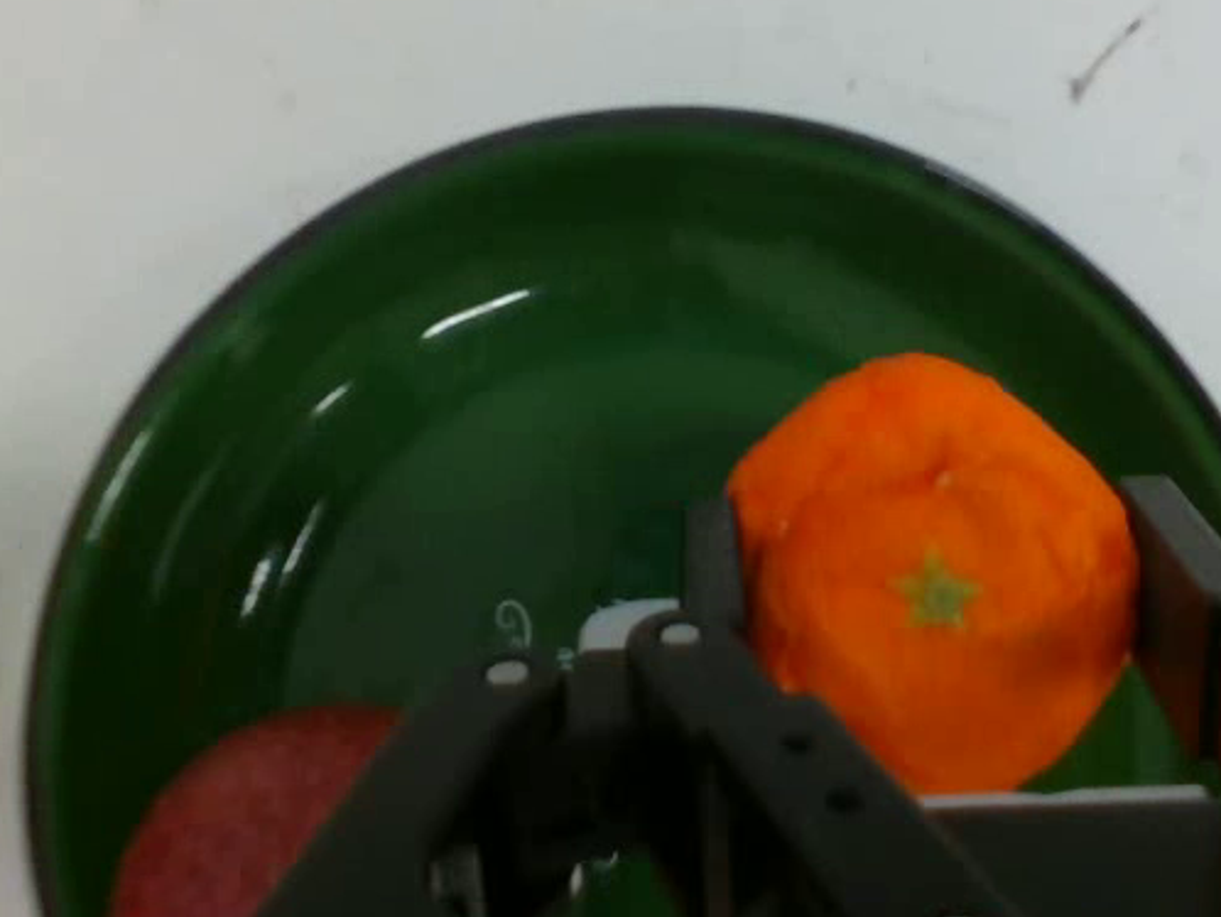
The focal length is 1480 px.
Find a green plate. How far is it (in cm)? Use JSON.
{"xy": [425, 442], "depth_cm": 29.4}
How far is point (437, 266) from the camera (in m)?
0.287
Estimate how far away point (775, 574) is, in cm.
17.8
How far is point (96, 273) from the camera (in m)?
0.312
